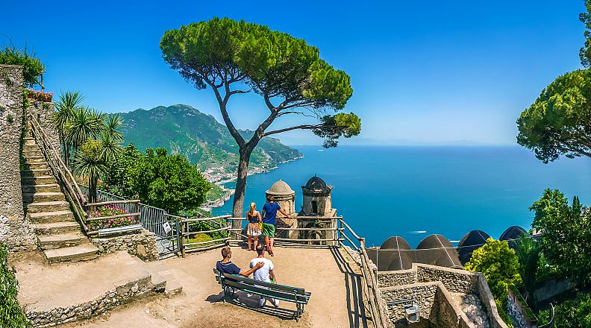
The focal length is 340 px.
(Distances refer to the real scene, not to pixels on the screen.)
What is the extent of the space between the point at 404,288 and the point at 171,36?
1818 centimetres

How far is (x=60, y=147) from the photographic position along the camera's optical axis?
51.2 ft

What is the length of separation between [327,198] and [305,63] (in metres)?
9.23

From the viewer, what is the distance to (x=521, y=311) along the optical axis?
47.0 ft

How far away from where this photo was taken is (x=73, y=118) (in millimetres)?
15445

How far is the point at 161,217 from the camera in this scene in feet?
42.3

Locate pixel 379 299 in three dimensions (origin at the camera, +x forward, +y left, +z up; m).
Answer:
(8.44, -2.10, -3.38)

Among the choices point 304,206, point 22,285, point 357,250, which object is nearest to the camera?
point 22,285

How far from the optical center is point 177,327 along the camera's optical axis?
6.52m

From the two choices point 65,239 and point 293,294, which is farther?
point 65,239

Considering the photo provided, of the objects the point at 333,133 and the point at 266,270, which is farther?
the point at 333,133

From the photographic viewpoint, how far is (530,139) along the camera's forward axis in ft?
63.7

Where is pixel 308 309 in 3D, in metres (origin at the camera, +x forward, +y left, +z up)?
(7.62, -0.29, -3.29)

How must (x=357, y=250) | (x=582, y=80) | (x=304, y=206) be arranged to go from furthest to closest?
(x=304, y=206) > (x=582, y=80) > (x=357, y=250)

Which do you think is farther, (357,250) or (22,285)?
(357,250)

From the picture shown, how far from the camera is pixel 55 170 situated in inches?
415

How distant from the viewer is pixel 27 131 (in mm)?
12234

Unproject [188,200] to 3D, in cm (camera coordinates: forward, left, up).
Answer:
(1722, 546, -185)

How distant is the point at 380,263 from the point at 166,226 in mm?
14041

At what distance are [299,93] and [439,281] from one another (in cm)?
1197

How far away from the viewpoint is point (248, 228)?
1099 centimetres

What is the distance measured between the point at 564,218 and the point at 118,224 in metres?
16.0

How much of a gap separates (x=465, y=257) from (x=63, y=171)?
830 inches
